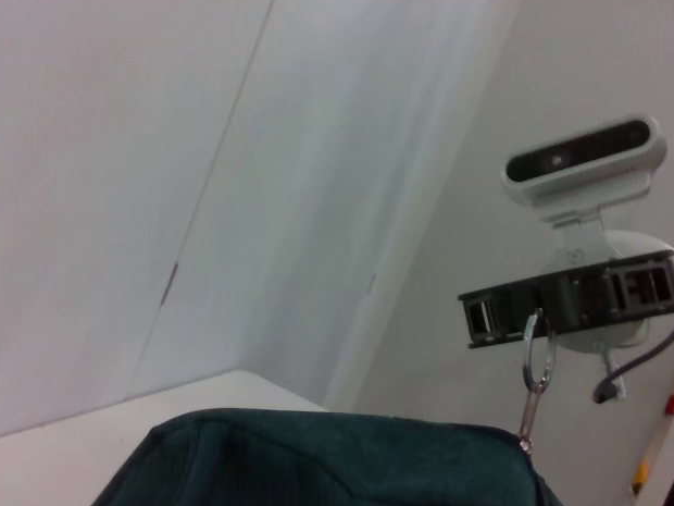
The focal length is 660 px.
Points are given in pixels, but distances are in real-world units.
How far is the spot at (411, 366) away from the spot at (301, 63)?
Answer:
Just about 1075 millimetres.
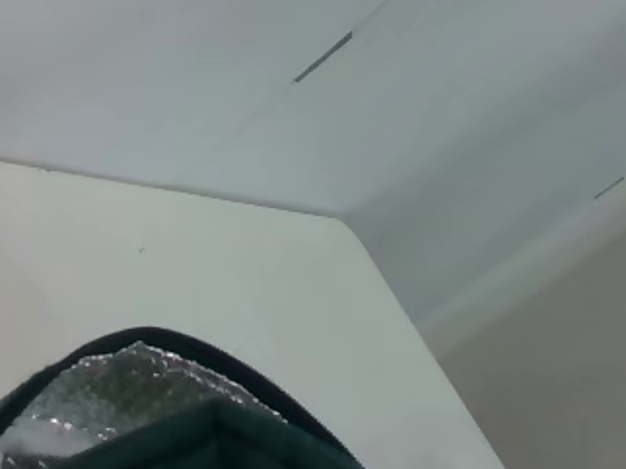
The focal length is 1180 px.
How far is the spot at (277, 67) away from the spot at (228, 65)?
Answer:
Just about 40 millimetres.
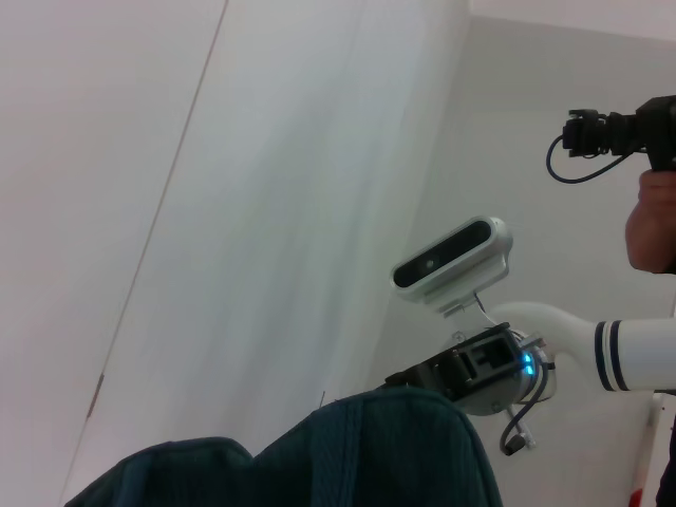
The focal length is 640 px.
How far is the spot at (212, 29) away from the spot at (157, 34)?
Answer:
Just about 94 millimetres.
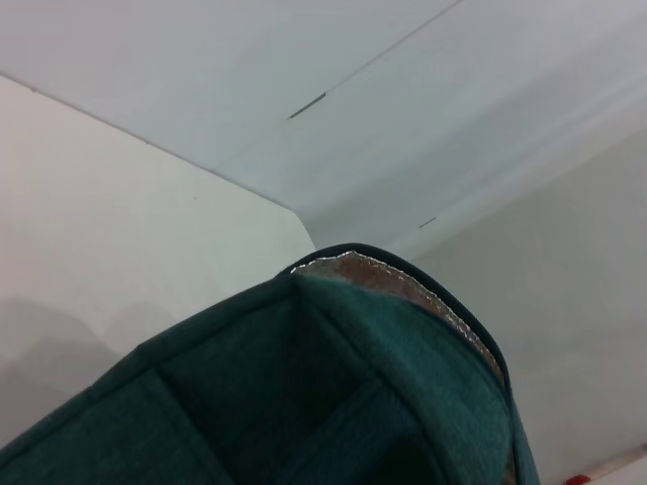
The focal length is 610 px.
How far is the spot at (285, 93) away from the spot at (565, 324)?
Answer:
Just about 1239 millimetres.
